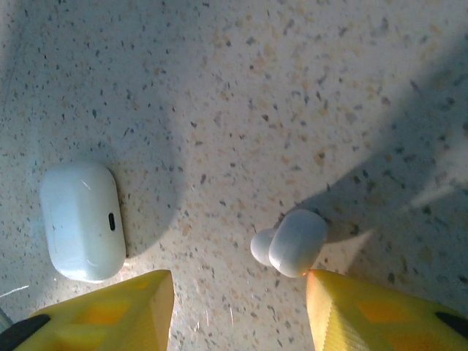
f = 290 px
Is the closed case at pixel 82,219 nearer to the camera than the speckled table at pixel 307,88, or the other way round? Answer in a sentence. Weighing the speckled table at pixel 307,88 against the closed case at pixel 82,219 for camera distance, the nearer is the speckled table.
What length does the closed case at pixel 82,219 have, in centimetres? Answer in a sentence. The physical length of the closed case at pixel 82,219 comes to roughly 5.8 cm.
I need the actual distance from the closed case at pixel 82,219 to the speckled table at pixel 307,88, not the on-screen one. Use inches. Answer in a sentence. Between the closed case at pixel 82,219 and the speckled table at pixel 307,88, the distance is 4.3 in.
